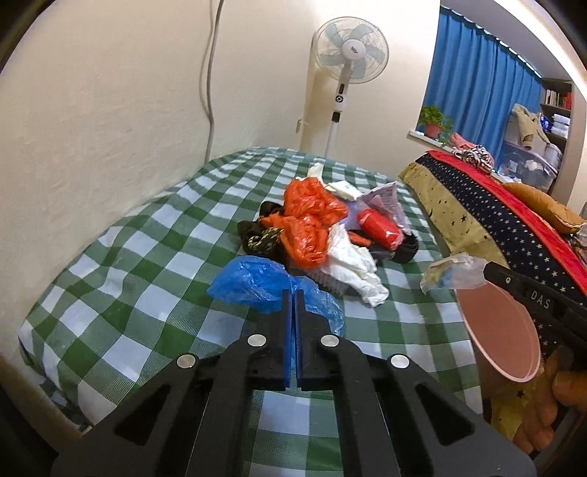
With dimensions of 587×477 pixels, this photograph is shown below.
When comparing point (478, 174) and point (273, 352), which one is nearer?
point (273, 352)

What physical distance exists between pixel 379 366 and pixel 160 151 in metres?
0.368

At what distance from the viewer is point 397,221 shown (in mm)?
303

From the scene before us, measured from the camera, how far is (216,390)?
2.04 inches

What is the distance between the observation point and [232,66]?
1.195 feet

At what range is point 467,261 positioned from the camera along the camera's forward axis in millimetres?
174

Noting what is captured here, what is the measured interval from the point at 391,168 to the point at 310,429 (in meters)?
1.732

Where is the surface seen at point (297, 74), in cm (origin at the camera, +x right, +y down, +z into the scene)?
(2.0, -78.6, 86.7)

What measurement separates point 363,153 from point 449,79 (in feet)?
4.716

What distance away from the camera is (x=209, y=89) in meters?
0.325

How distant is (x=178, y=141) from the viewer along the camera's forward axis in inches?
12.56

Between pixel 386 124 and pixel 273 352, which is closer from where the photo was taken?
pixel 273 352

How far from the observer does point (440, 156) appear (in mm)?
836

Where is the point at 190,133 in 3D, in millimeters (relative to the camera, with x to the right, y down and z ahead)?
(-184, -192, 345)

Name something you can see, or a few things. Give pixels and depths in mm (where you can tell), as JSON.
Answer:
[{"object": "crumpled blue plastic bag", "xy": [257, 286], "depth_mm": 141}, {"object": "green-checked cloth", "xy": [146, 294], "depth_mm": 165}, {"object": "clear plastic bag", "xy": [451, 275]}, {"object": "pink bin", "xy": [495, 323]}]

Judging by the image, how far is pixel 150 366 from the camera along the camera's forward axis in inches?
4.74

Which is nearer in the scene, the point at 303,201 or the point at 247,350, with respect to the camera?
the point at 247,350

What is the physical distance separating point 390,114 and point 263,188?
55.33 inches
